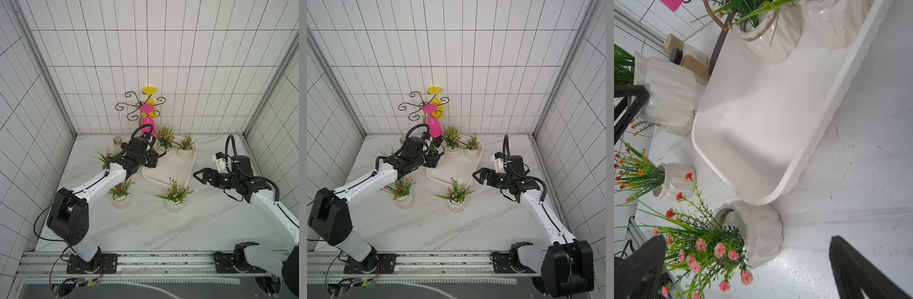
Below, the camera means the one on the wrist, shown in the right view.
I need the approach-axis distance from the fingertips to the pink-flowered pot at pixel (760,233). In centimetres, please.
~9.0 cm
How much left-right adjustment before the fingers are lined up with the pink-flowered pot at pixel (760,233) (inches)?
0.6 in to the right
